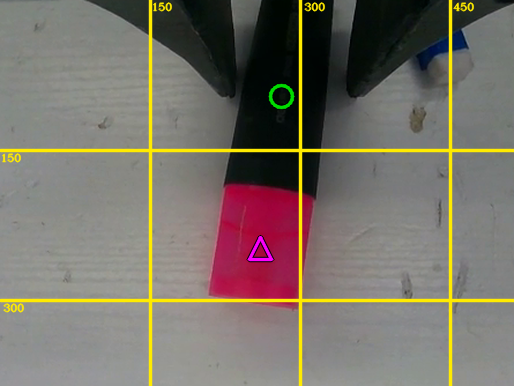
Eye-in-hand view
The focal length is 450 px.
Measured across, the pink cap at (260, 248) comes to 2.5cm.
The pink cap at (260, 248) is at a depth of 12.4cm.
